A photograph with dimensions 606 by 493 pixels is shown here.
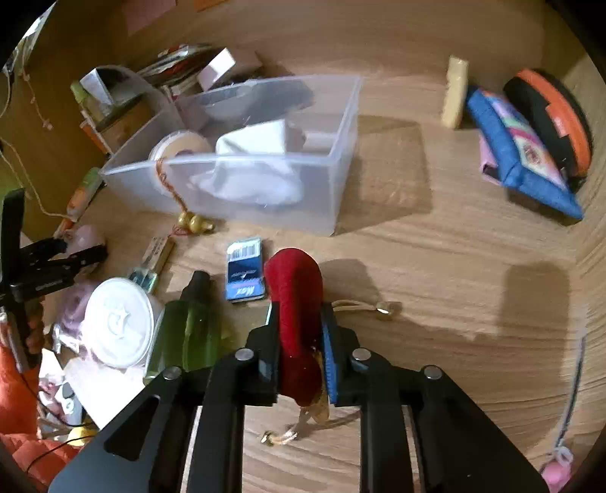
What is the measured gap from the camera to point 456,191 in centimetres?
17.7

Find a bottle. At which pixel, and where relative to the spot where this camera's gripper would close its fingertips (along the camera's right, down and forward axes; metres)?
(189, 334), offset (-0.063, 0.010, -0.013)

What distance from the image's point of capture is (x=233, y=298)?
15.2 cm

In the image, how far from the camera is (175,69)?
0.212 metres

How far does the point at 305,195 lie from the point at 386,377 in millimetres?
111

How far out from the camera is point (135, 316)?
12.5cm

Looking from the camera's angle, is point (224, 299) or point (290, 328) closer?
point (290, 328)

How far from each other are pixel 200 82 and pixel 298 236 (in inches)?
11.49

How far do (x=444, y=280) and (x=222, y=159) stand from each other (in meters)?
0.165

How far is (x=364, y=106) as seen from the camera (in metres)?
0.287

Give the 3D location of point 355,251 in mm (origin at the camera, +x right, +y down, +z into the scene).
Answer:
(39, -1, 163)

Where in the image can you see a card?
(245, 274)

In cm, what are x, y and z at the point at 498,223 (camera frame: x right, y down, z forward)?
(17.7, -2.6, 15.1)

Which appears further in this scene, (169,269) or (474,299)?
(169,269)

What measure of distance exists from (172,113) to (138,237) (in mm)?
179

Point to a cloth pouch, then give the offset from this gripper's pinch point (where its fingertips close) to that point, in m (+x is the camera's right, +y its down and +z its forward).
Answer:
(297, 322), offset (-0.002, -0.007, -0.035)

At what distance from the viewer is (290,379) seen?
77 millimetres

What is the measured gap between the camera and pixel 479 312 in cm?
12.1

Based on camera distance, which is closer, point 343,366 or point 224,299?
point 343,366

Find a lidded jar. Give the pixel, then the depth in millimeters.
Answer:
[117,322], 120 millimeters

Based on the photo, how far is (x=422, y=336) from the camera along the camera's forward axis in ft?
0.405
